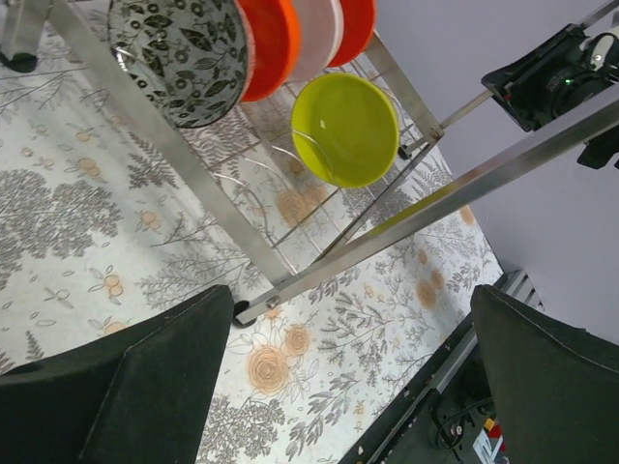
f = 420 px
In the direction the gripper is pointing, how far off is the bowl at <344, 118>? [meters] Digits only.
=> 0.276
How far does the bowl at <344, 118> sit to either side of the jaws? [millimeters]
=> 13 to the left
